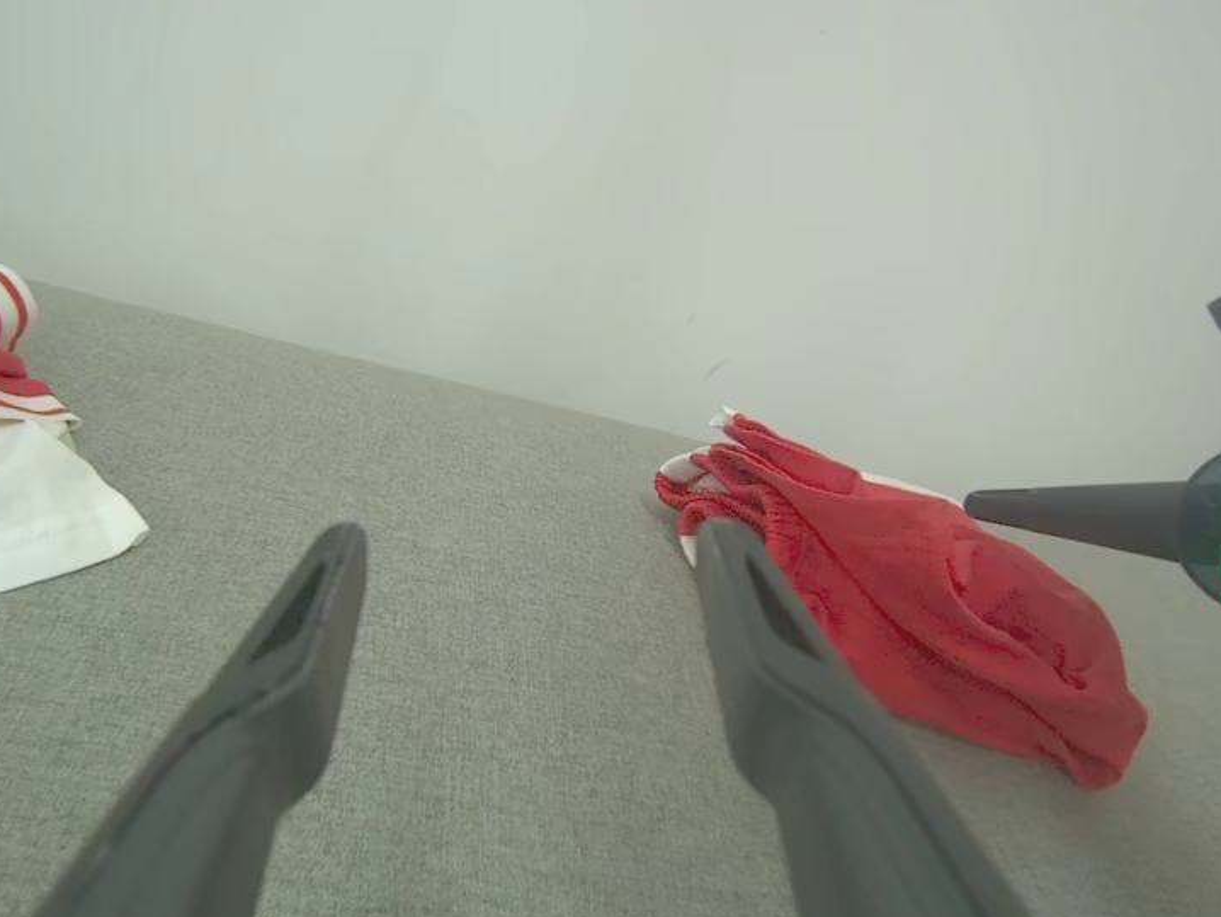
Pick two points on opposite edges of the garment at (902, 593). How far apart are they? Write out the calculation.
True size ≈ 19.3 cm
Endpoints: (688, 454), (1137, 746)
Size in pixels = √((1137 - 688)² + (746 - 454)²) = 536 px
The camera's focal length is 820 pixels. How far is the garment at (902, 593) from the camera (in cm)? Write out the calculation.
Depth = focal length · true size / size in pixels = 820 · 19.3 / 536 = 29.5 cm
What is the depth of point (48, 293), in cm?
42.1
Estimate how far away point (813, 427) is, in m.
0.678
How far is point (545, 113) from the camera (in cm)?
54.5
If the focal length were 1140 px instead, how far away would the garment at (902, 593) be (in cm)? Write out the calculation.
Depth = focal length · true size / size in pixels = 1140 · 19.3 / 536 = 41.0 cm
